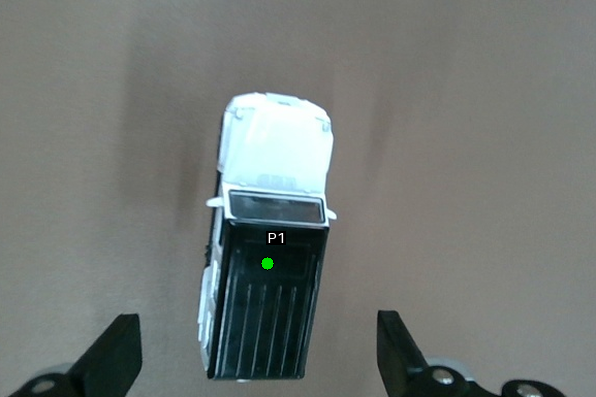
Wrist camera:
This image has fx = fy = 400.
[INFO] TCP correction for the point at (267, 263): Right 0.003 meters and up 0.025 meters.
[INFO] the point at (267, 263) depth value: 0.160 meters.
